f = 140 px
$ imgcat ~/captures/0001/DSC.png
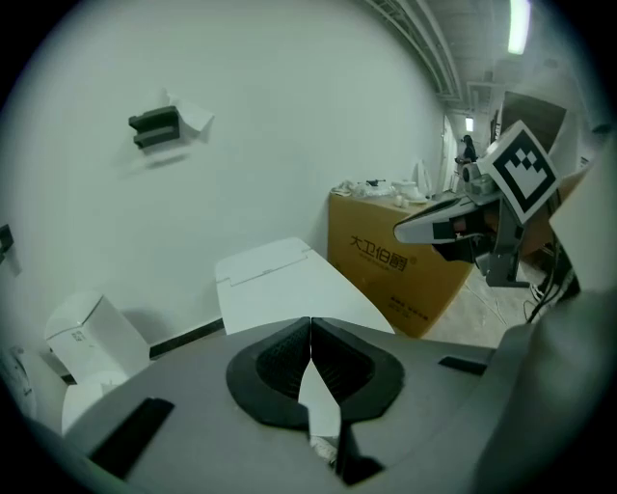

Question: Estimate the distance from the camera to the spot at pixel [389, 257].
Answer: 657 millimetres.

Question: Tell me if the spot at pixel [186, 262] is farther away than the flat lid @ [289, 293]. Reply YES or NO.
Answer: YES.

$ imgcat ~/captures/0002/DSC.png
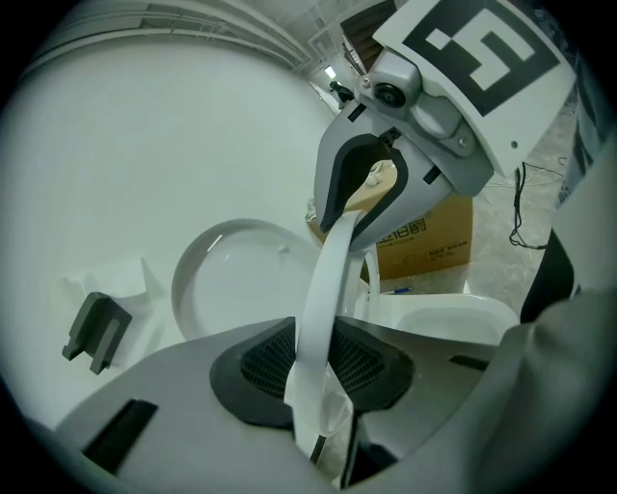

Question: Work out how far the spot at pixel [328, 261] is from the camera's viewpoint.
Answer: 111 millimetres.

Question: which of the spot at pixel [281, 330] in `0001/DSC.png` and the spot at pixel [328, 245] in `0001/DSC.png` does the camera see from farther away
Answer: The spot at pixel [328, 245] in `0001/DSC.png`.

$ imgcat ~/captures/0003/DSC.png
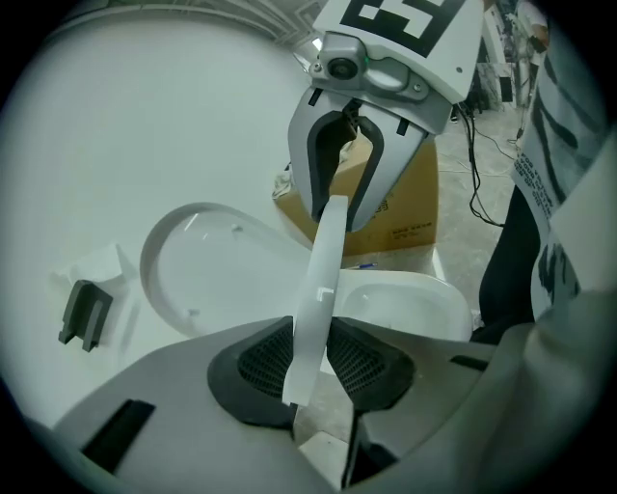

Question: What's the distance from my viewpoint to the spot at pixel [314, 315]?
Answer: 95 millimetres.

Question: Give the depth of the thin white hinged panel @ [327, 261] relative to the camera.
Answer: 111 millimetres.

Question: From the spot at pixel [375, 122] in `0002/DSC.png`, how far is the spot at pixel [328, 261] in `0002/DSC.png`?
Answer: 107 millimetres.

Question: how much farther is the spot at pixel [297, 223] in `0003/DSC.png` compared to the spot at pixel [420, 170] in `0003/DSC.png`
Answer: 460 millimetres.

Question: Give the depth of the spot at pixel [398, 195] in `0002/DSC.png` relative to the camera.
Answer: 87 millimetres.

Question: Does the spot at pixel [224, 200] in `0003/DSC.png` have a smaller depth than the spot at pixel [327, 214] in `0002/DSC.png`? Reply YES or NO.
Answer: NO.

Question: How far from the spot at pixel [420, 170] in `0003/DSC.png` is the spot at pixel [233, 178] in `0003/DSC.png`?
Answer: 821 millimetres.

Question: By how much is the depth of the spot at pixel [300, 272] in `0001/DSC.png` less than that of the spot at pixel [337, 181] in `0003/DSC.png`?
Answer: 97 millimetres.

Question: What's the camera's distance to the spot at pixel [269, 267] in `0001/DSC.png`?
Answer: 530 millimetres.

